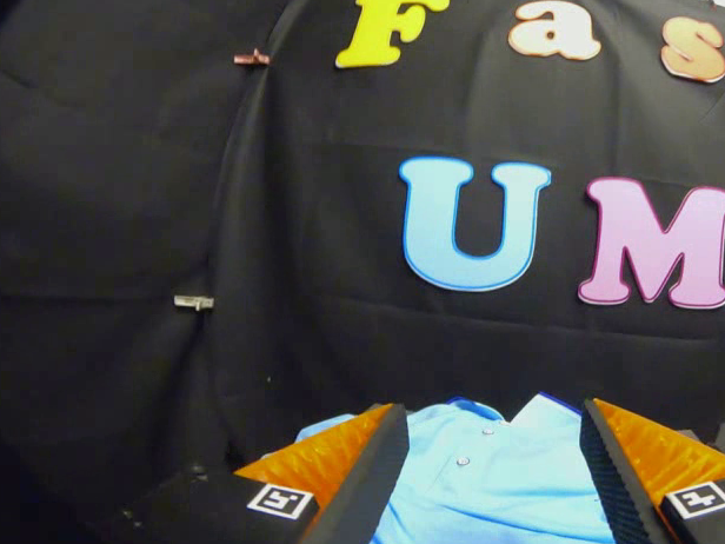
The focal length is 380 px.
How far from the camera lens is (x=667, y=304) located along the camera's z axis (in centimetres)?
61.6

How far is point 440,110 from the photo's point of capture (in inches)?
31.39

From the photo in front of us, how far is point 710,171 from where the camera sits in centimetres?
55.7

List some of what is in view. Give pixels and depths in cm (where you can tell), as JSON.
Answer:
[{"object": "booth wall", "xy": [325, 278], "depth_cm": 91.4}, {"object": "shirt", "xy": [491, 512]}]

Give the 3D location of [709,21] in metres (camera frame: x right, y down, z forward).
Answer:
(0.898, -0.842, 0.484)

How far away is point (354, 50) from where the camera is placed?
0.874 meters

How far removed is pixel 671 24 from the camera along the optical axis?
1.779 ft

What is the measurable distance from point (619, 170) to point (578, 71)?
309 mm

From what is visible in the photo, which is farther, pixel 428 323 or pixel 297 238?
pixel 297 238

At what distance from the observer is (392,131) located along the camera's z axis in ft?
2.761

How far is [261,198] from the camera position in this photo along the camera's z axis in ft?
3.217

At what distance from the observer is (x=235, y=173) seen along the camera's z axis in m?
0.961

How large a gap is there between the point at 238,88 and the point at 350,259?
2.130 feet

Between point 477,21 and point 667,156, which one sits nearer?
point 667,156

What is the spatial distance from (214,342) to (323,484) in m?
0.991

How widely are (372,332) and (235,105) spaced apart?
787 millimetres

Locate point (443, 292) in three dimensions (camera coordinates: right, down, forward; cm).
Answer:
(17.2, 5.1, 80.6)
